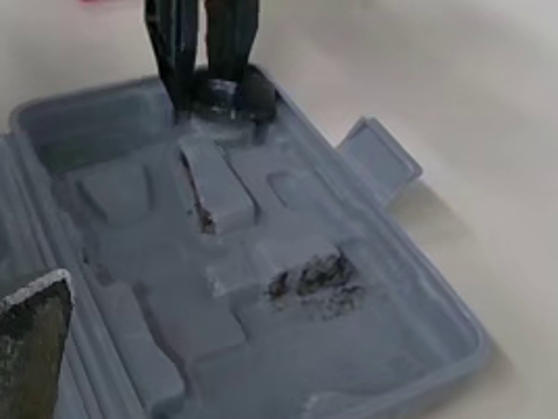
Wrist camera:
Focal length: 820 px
- How much larger is the depth of the point at [354, 234] than that of the point at [123, 361]?
a: 32 mm
b: 58 mm
c: 18 mm
- b
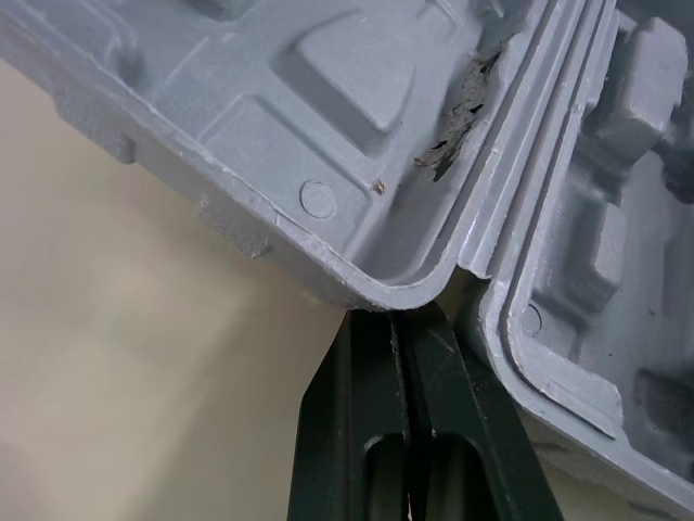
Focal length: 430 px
- How much larger is the depth of the point at [655, 79] than that of the point at [438, 150]?
a: 29 mm
b: 19 mm
- a
